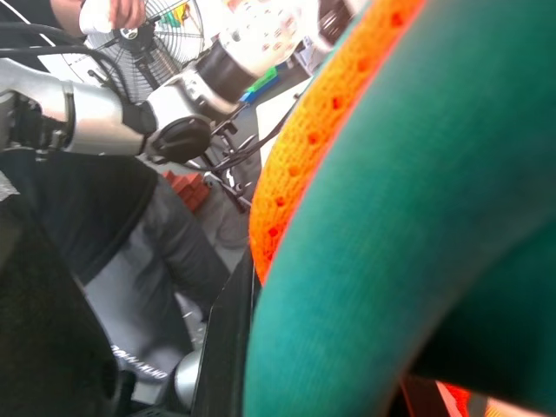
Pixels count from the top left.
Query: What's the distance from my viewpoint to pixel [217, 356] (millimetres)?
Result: About 71 mm.
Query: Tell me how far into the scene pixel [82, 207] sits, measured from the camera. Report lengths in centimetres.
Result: About 54.9 cm.
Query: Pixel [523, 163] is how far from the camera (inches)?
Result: About 2.0 in.
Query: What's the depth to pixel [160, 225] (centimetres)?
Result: About 70.4 cm.
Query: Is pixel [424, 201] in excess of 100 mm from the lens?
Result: No.
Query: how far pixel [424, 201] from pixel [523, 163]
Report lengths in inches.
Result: About 0.6 in.
